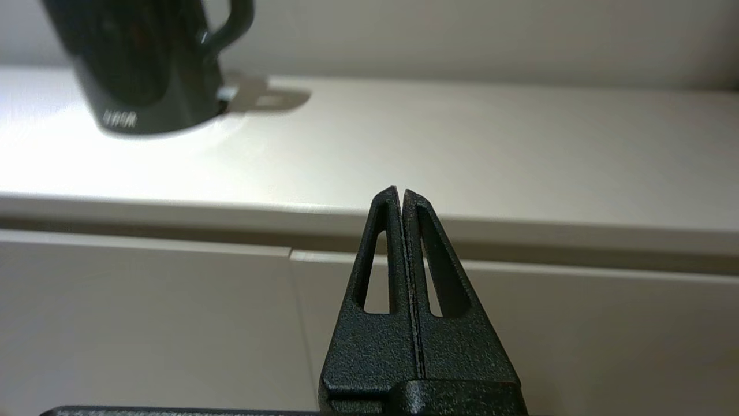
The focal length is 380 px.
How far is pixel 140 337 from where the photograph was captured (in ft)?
1.294

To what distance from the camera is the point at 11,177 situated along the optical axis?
0.312m

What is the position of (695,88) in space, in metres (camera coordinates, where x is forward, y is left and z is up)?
(0.493, -0.434, 0.166)

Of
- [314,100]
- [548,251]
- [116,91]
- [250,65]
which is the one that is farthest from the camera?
[250,65]

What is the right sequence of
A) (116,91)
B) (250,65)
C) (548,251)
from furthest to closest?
1. (250,65)
2. (116,91)
3. (548,251)

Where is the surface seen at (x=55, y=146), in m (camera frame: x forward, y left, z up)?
(0.350, 0.296, 0.063)

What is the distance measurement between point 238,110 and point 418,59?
255 millimetres

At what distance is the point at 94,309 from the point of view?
36.3 cm

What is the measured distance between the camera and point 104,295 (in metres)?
0.348

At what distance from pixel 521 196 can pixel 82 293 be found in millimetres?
403

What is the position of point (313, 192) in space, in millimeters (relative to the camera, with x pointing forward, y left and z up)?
(296, 45, 17)

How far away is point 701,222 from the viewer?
0.287 meters

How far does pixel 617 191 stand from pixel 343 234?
229 mm

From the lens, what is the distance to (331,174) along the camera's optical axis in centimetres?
31.5

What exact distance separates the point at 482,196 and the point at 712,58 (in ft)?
1.392

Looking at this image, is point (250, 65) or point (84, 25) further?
point (250, 65)

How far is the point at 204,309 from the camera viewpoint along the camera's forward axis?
35.0 centimetres

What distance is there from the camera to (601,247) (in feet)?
0.926

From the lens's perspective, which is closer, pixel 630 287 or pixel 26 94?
pixel 630 287

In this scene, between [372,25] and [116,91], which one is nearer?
[116,91]

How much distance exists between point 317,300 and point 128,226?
0.166m

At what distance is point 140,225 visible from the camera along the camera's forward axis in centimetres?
29.9

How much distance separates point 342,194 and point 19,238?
0.273m
